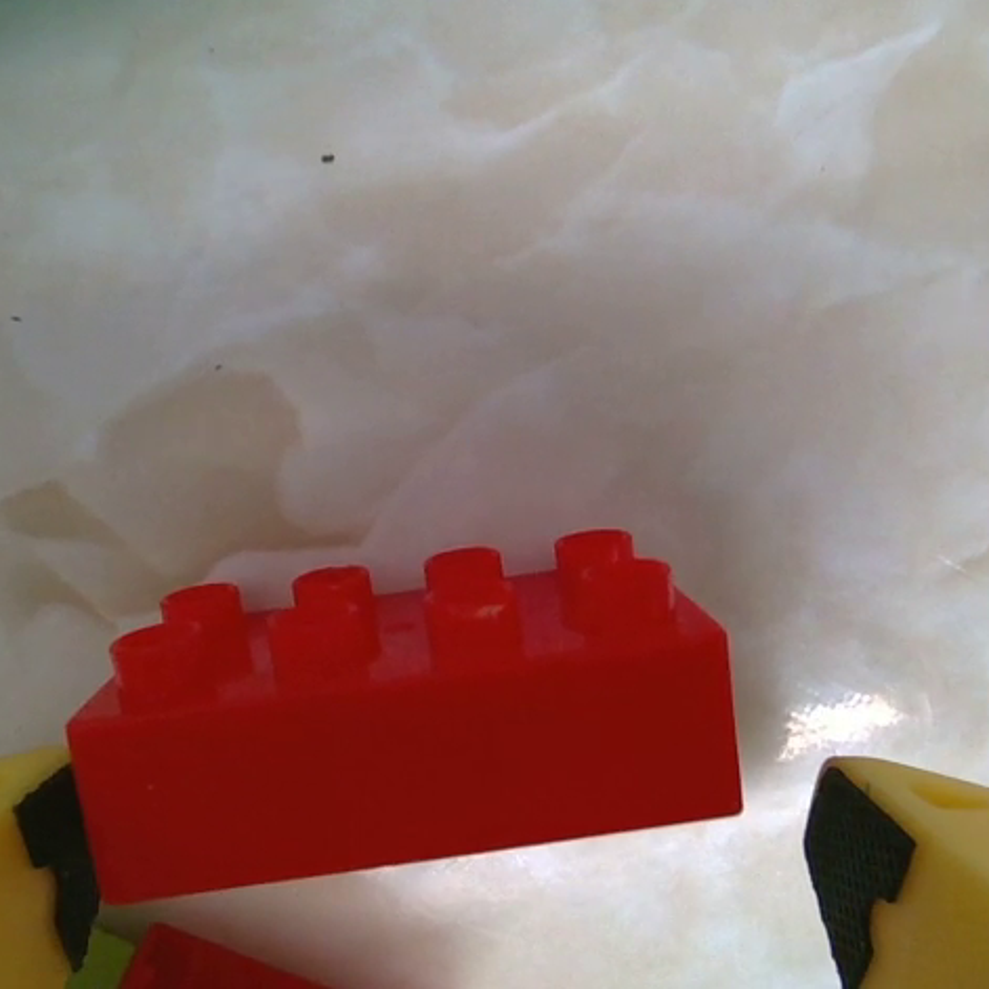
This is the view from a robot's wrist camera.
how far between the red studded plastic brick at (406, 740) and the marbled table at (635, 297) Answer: about 6.1 centimetres
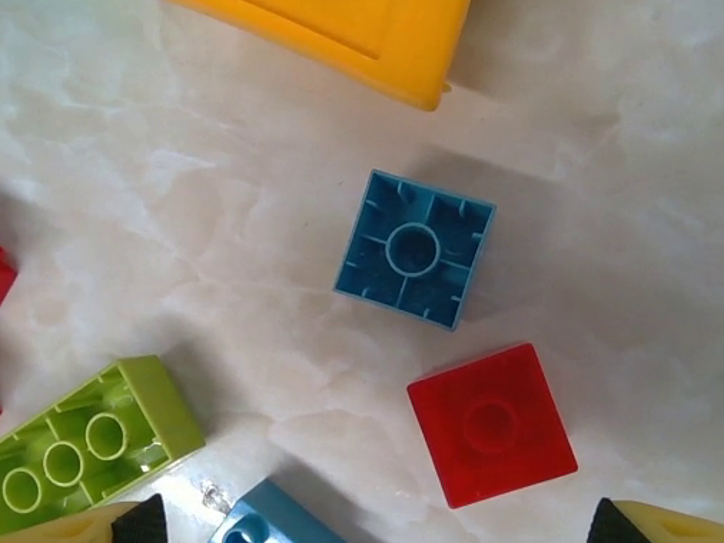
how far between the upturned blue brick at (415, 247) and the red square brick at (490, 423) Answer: about 4.7 centimetres
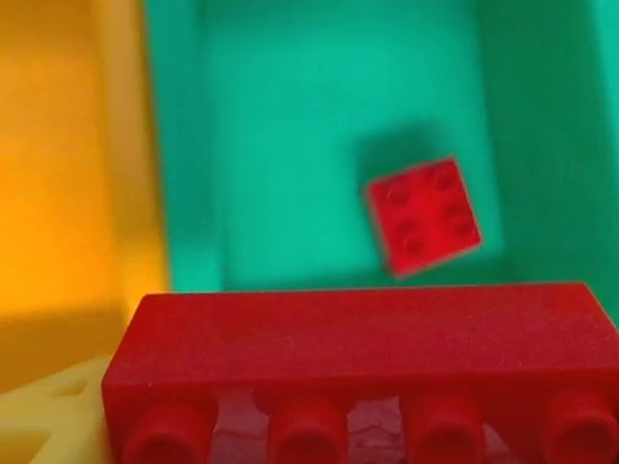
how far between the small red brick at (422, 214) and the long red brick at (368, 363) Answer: about 13.5 centimetres
